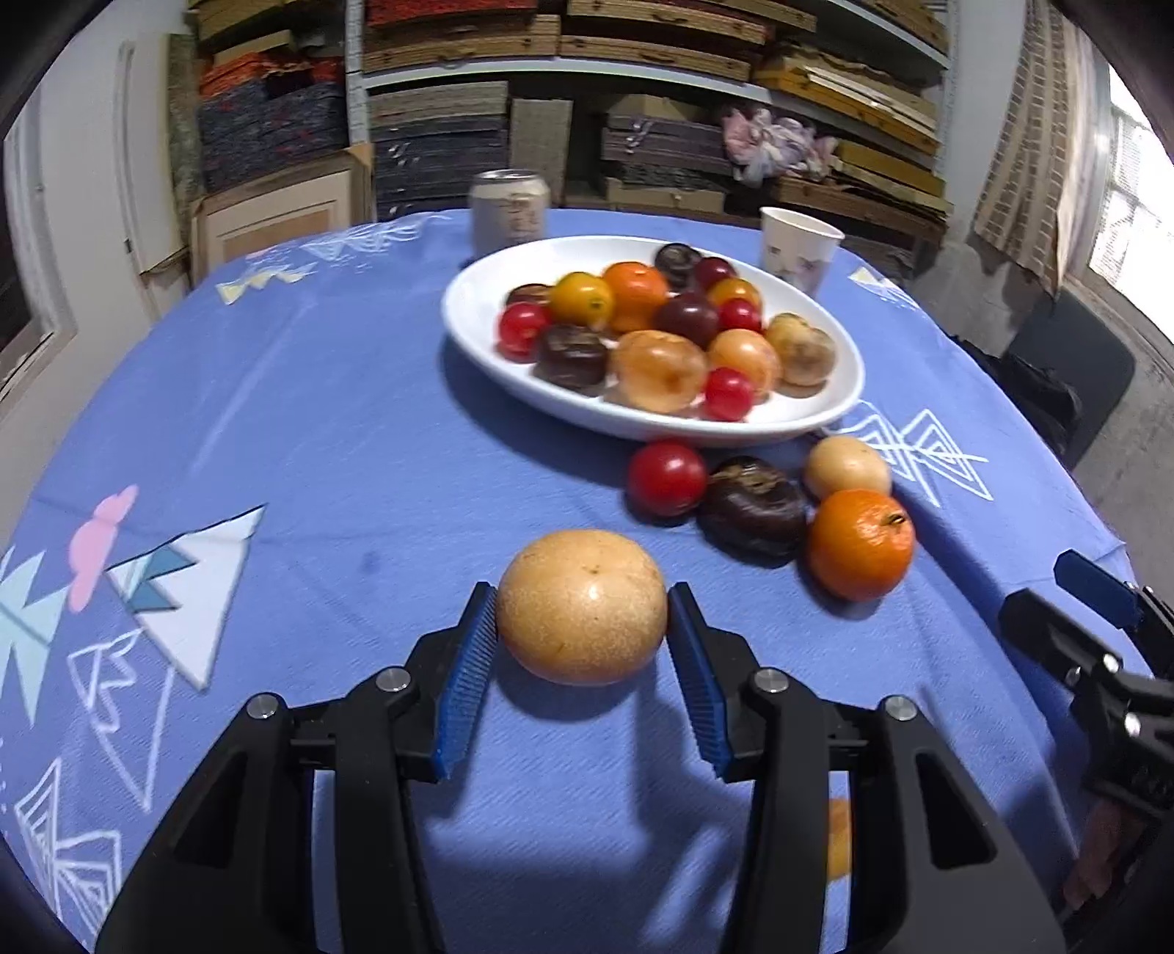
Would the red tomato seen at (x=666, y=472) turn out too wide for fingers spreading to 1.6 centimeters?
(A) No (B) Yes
(B) Yes
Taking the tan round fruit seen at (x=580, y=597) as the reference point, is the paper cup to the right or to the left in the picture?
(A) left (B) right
(B) right
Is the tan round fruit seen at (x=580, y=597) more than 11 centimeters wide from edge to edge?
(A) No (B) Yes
(A) No
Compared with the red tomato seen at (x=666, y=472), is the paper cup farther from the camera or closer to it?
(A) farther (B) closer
(A) farther
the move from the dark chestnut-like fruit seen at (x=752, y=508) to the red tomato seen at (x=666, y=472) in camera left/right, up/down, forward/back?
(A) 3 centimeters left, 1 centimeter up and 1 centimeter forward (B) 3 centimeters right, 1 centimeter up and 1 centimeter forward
(A) 3 centimeters left, 1 centimeter up and 1 centimeter forward
